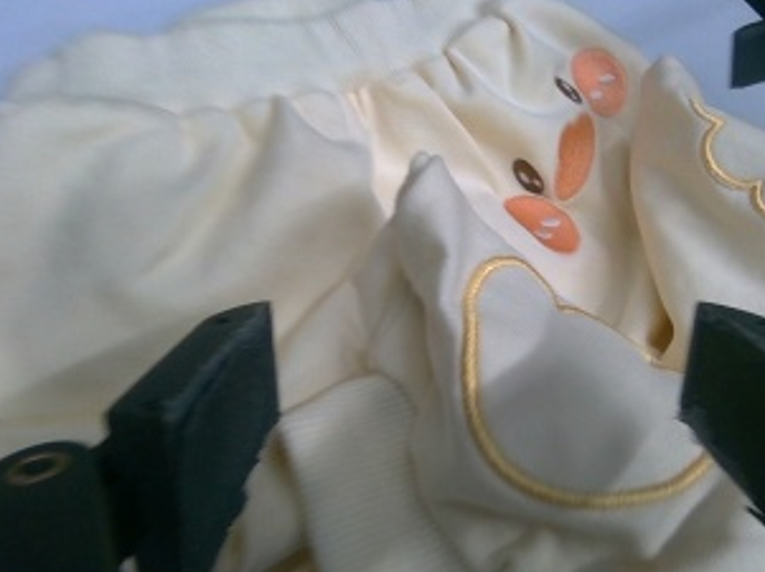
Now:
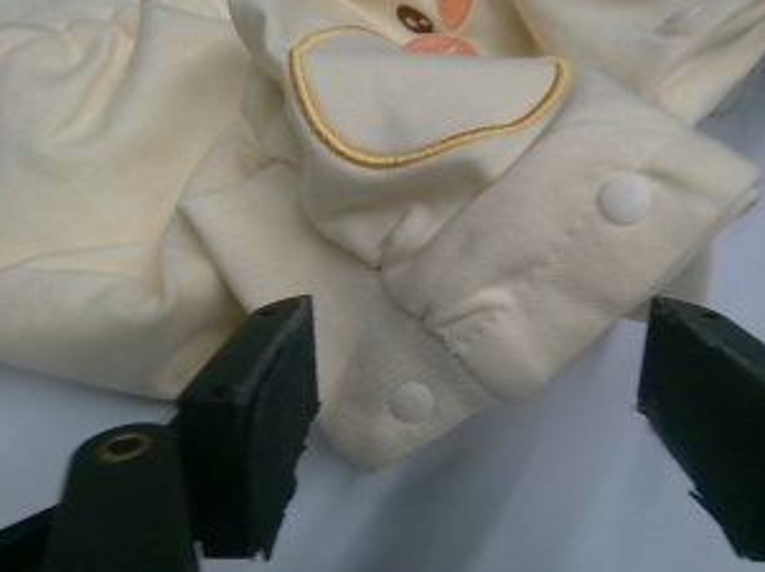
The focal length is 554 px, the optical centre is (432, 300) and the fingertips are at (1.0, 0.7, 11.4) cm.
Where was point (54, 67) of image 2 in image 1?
[166, 172]
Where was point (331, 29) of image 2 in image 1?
[499, 257]
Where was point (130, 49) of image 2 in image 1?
[252, 164]
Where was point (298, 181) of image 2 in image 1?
[412, 423]
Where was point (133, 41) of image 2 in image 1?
[256, 154]
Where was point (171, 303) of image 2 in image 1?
[250, 566]
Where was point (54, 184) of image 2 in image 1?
[130, 331]
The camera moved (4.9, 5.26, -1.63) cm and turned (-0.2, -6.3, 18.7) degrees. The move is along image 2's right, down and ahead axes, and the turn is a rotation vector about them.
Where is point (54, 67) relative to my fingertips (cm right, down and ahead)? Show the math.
Match in image 1: (166, 172)
Lens distortion: small
Without the rotation = (166, 172) rotated by (0.2, 6.3, -18.7) degrees = (211, 254)
Parallax in y = 254 - 67 = 187 px
Pixels from centre = 254 - 300 = -46 px
Depth = (focal length × move down - pixels from centre × move ahead) / parallax = (554 × 5.26 - (-46) × (-1.63)) / 187 = (2914.04 - 74.98) / 187 = 2839.06 / 187 = 15.2 cm
Right of the camera ≈ -10.5 cm
Down from the camera ≈ -6.5 cm
From the fingertips = (right, down, depth) - fingertips = (-10.5, -6.5, 15.2) - (1.0, 0.7, 11.4) = (-11.5, -7.2, 3.8) cm
Between the fingers? no
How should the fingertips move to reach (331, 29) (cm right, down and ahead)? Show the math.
Match in image 1: (499, 257)
Lens distortion: small
Without the rotation = (499, 257) rotated by (0.2, 6.3, -18.7) degrees = (543, 225)
Parallax in x = 543 - 331 = 212 px
Pixels from centre = 543 - 432 = 111 px
Depth = (focal length × move right - pixels from centre × move ahead) / parallax = (554 × 4.9 - 111 × (-1.63)) / 212 = (2714.6 - (-180.93)) / 212 = 2895.53 / 212 = 13.7 cm
Right of the camera = (x - centre x) × depth / focal length = (331 - 432) × 13.7 / 554 = -2.5 cm
Down from the camera = (y - centre y) × depth / focal length = (29 - 300) × 13.7 / 554 = -6.7 cm
From the fingertips = (right, down, depth) - fingertips = (-2.5, -6.7, 13.7) - (1.0, 0.7, 11.4) = (-3.5, -7.4, 2.3) cm
Between the fingers? no
